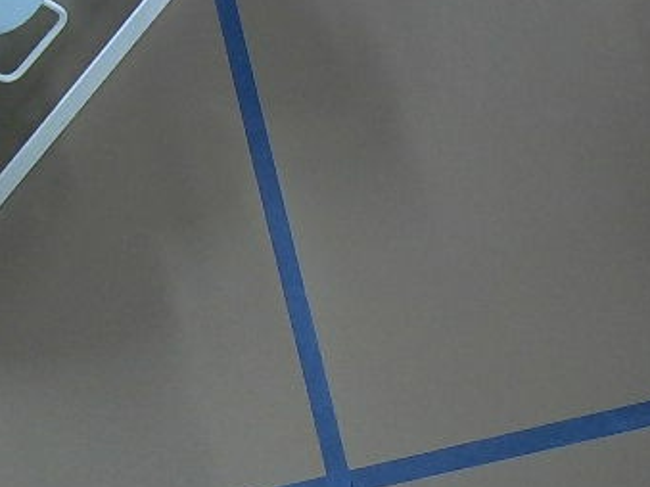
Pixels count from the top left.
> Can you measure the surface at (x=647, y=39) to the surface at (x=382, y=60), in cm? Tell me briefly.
It's about 11.0 centimetres.
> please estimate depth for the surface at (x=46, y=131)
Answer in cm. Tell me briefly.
Around 42.7 centimetres.
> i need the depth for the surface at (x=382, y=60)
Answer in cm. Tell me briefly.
The depth is 38.3 centimetres.
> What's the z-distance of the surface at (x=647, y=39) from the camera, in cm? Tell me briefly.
34.7 centimetres.
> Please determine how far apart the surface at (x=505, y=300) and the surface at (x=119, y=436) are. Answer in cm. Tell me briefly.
Straight line: 18.5 centimetres.
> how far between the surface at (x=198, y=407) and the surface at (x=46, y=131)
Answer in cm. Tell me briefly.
Roughly 14.5 centimetres.
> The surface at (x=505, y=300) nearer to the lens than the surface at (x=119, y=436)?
yes
